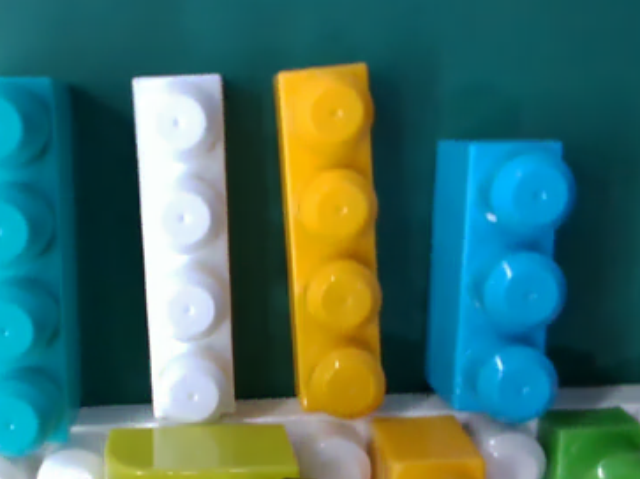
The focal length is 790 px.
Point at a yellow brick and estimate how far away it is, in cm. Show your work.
Location: (191, 469)
Endpoints: (106, 474), (296, 465)
Apparent size = √((296 − 106)² + (474 − 465)²) = 190 px
Actual size ≈ 5.1 cm
Distance = focal length × actual size / apparent size = 790 × 5.1 / 190 = 21.2 cm
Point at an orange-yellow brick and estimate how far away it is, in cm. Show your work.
Location: (325, 104)
Endpoints: (321, 68), (346, 416)
Apparent size = √((346 − 321)² + (416 − 68)²) = 349 px
Actual size ≈ 12.1 cm
Distance = focal length × actual size / apparent size = 790 × 12.1 / 349 = 27.4 cm
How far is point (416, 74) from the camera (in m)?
0.300
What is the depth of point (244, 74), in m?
0.300
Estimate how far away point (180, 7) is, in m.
0.295
